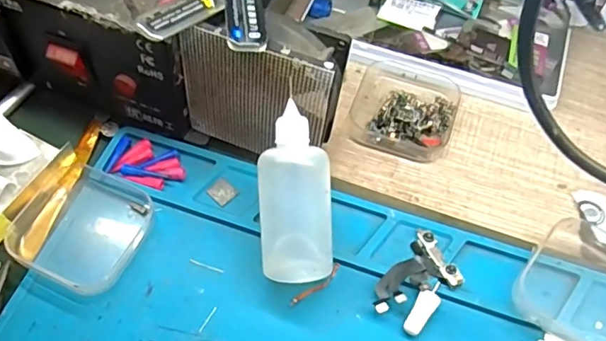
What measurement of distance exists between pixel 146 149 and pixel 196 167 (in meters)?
0.032

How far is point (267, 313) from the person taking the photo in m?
0.268

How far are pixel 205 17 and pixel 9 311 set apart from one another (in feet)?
0.580

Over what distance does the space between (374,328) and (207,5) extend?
179 millimetres

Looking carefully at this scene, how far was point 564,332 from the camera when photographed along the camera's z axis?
27.0cm

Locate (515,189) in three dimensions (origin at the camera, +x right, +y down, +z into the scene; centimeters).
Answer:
(12.6, 1.2, 32.6)

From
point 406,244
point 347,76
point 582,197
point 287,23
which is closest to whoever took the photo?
point 287,23

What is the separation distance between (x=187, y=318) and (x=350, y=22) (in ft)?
0.792

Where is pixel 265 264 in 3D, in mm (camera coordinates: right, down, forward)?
(-19, 47, 265)

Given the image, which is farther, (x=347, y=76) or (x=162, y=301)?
(x=347, y=76)

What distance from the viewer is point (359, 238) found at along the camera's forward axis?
29.2 centimetres

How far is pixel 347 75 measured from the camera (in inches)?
14.52

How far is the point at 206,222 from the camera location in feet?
0.968

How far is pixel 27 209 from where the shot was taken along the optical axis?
282 mm

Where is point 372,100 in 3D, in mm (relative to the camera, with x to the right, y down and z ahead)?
(45, -46, 359)

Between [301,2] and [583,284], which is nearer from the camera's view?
[583,284]

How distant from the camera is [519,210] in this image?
1.044ft

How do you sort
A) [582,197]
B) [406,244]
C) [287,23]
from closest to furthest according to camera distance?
[287,23] < [406,244] < [582,197]

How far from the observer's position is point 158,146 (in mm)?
315

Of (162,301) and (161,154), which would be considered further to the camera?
(161,154)

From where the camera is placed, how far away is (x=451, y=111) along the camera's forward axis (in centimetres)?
33.7

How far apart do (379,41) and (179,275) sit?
0.720ft

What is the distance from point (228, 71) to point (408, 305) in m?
0.150
